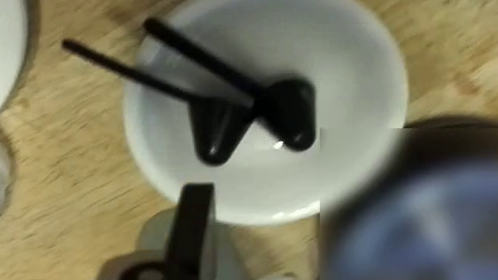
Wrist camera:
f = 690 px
The z-distance from the camera to the point at 95,167 is 0.391 m.
The distance between the lens and the point at 101,236 is 0.420 m.
The photo places the point at 267,130 at a depth of 0.363 m.
The point at 209,119 has a depth from the camera of 0.343 m.
The point at 189,227 appears at a camera distance of 0.135 m.
